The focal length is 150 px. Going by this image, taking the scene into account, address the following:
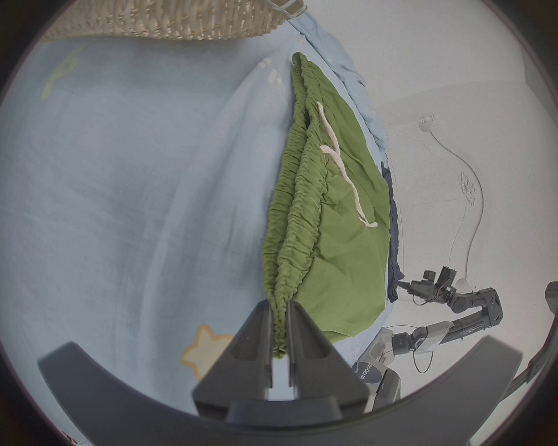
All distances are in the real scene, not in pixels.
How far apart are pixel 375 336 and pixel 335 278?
0.495 meters

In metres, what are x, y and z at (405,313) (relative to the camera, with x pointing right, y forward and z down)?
(0.758, 0.645, 0.541)

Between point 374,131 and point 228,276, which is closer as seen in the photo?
point 228,276

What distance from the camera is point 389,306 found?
540 millimetres

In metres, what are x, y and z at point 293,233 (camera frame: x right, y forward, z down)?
(0.010, 0.098, 0.007)

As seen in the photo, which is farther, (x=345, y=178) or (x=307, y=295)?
(x=345, y=178)

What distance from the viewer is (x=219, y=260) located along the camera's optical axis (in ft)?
0.268

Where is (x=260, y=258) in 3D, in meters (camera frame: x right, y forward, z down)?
(-0.012, 0.101, 0.024)

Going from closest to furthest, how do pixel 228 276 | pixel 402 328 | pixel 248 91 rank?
pixel 228 276 → pixel 248 91 → pixel 402 328

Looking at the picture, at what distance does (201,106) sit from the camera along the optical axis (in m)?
0.077

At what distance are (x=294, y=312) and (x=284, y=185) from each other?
0.086 metres

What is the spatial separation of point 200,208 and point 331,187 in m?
0.106

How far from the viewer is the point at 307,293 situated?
0.325ft

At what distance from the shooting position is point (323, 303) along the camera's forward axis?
110 mm

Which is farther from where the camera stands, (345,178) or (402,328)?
(402,328)

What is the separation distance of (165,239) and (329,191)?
0.122 m

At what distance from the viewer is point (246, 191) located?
98 millimetres

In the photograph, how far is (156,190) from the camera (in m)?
0.061

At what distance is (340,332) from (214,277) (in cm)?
15.3

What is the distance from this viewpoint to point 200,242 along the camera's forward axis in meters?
0.075

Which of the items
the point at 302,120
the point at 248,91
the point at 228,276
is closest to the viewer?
the point at 228,276

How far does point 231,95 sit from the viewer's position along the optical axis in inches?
3.66

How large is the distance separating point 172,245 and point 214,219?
27 mm
